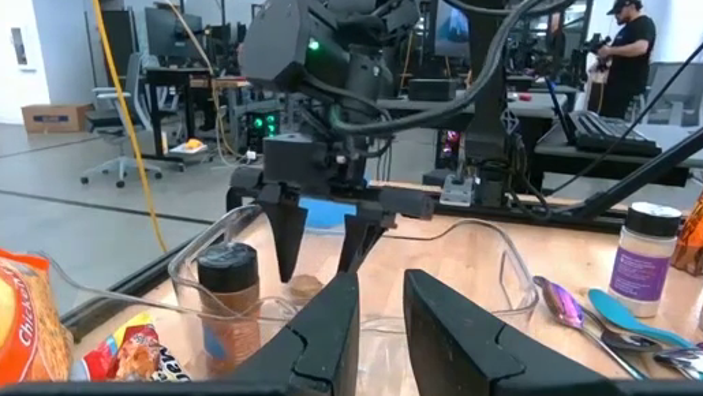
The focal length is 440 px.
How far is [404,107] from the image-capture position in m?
1.125

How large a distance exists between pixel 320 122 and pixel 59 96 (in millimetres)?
5643

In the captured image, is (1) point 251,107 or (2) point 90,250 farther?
(1) point 251,107

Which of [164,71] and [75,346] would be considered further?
[164,71]

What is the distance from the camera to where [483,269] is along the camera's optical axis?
557 mm

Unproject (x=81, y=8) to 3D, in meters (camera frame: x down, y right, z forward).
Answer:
(-2.128, -3.044, 4.868)

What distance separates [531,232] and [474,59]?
272 millimetres

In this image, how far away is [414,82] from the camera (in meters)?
1.175

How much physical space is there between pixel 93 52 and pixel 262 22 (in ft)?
18.820

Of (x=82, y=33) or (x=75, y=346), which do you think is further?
(x=82, y=33)

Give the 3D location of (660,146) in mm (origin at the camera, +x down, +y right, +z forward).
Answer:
(-98, 592, 866)

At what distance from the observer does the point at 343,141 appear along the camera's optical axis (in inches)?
13.60

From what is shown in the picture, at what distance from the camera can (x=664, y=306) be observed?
48.2cm

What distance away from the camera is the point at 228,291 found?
0.320m

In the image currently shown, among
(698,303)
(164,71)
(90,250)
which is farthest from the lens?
(164,71)

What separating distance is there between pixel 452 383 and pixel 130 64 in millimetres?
3950

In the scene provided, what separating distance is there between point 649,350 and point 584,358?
0.190ft

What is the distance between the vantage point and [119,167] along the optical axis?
3843 mm

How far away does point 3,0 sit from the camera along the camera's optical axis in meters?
4.455

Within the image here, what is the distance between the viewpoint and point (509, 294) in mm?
497

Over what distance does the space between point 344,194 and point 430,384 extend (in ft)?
0.907

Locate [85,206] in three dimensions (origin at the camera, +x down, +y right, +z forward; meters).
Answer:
(0.064, -1.930, 3.118)

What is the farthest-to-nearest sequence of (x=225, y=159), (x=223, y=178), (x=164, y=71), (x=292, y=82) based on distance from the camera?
(x=225, y=159) > (x=223, y=178) > (x=164, y=71) > (x=292, y=82)
